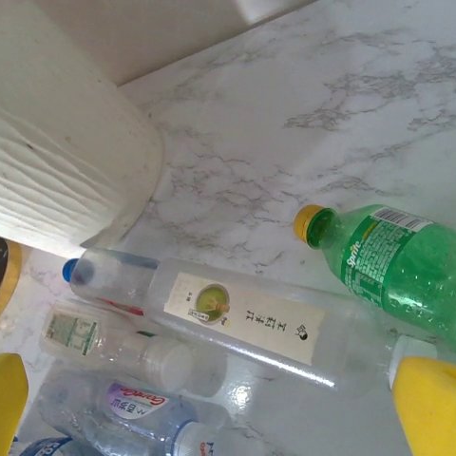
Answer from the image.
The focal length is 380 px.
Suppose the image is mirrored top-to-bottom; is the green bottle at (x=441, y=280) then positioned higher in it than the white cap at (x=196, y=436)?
No
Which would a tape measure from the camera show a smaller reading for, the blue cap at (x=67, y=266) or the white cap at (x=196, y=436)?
The white cap
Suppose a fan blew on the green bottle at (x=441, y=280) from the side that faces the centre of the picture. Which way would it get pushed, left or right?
Right
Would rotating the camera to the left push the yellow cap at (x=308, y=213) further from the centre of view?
Yes
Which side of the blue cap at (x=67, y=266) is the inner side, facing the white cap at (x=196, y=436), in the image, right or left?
Right
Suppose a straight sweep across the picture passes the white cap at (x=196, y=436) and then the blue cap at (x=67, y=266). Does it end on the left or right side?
Left
